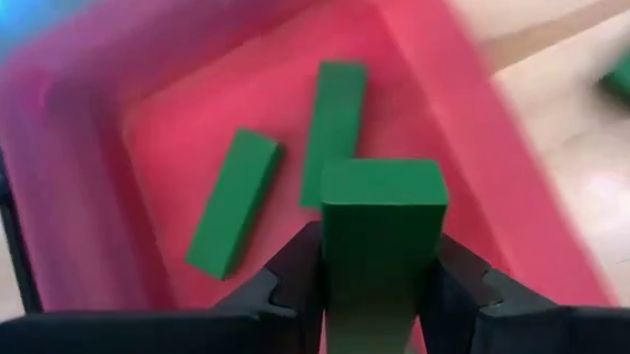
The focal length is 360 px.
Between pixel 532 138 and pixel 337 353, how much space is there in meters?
0.133

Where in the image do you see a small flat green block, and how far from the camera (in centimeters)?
[381, 242], 7.5 centimeters

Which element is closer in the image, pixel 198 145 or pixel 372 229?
pixel 372 229

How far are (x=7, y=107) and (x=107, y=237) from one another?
0.239 feet

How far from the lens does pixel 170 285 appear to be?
205 millimetres

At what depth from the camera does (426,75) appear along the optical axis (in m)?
0.180

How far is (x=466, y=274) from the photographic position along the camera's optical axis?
7.2cm

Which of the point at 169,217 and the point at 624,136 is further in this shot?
the point at 169,217

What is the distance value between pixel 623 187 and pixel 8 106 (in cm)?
27.9

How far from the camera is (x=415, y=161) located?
7.8 cm

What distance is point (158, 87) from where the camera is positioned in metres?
0.218

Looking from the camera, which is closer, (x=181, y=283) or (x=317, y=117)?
(x=317, y=117)

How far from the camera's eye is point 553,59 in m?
0.165

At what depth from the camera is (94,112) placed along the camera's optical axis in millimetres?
211

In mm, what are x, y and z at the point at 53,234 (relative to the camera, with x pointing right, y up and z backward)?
(-115, -25, -164)

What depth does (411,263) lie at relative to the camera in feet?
0.258

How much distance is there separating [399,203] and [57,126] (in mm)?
190

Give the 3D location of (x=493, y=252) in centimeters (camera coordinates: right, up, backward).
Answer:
(8.4, -3.5, -16.4)
